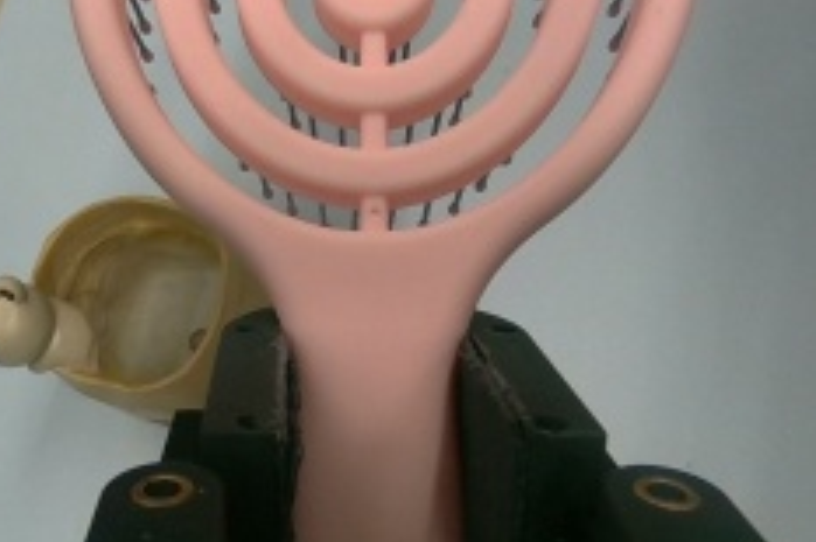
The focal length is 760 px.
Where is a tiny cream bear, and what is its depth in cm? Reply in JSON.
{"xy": [26, 326], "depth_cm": 22.9}
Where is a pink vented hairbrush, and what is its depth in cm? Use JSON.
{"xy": [422, 85], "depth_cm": 7.9}
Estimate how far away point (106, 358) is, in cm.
26.5
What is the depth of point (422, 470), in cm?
7.9
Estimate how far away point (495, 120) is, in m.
0.077
